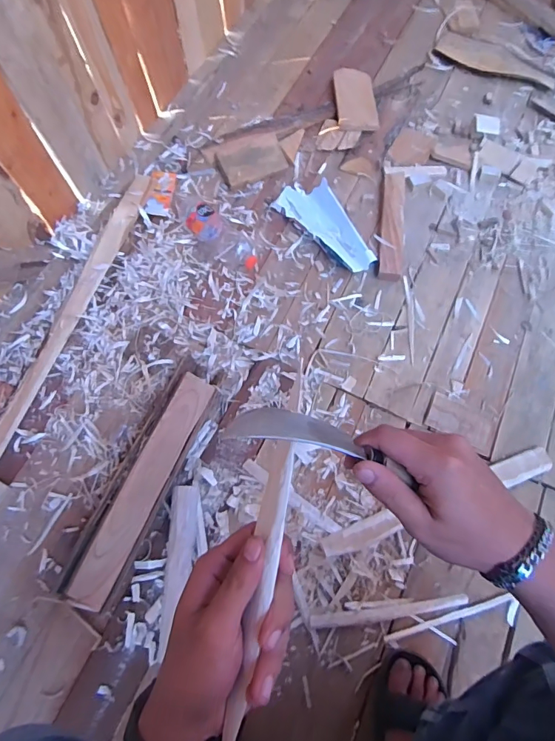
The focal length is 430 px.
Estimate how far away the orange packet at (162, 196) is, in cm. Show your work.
Opposite edges: (165, 171), (155, 216)
Physical size ~ 10.3 cm
Size in the image = sqrt((165 - 155)**2 + (216 - 171)**2) = 46 px
Distance from the camera = focal length * physical size / size in the image = 430 * 10.3 / 46 = 96.3 cm
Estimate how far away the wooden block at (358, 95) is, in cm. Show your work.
Opposite edges: (350, 68), (359, 131)
Physical size ~ 16.1 cm
Size in the image = sqrt((359 - 350)**2 + (131 - 68)**2) = 64 px
Distance from the camera = focal length * physical size / size in the image = 430 * 16.1 / 64 = 108.2 cm
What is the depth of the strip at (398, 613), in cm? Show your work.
Opposite edges: (310, 624), (468, 598)
Physical size ~ 26.2 cm
Size in the image = sqrt((468 - 310)**2 + (624 - 598)**2) = 160 px
Distance from the camera = focal length * physical size / size in the image = 430 * 26.2 / 160 = 70.4 cm
